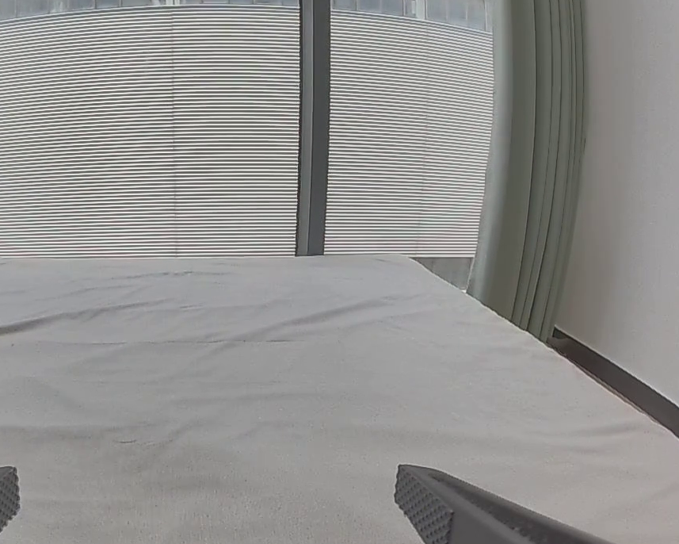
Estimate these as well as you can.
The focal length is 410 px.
Tell me whether the spot at (140, 496) is closer to the camera than the spot at (246, 329). Answer yes or no. Yes
From the camera, how far is the spot at (208, 478)? Give it in feet. 1.5 feet, roughly.
Compare the spot at (310, 61) with the spot at (47, 259): which one is closer to the camera? Looks like the spot at (47, 259).
